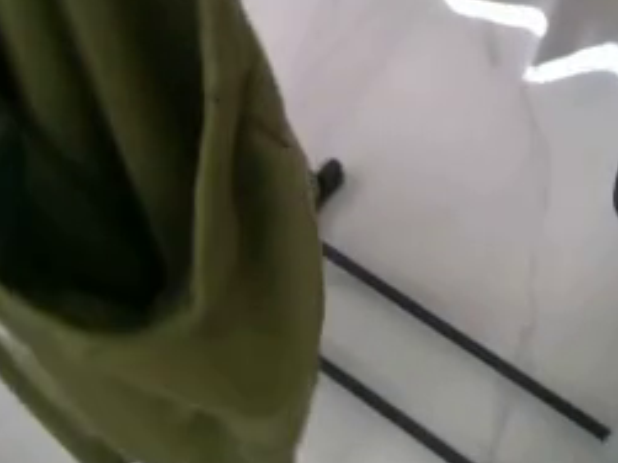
> Estimate how far from the lens the point at (555, 291) is. No need to be exact.
about 4 ft
> Tell which is farther away: the point at (491, 156) or the point at (616, 414).
the point at (491, 156)
> Does the point at (599, 414) lie beyond 3 ft of the camera? True or false?
true
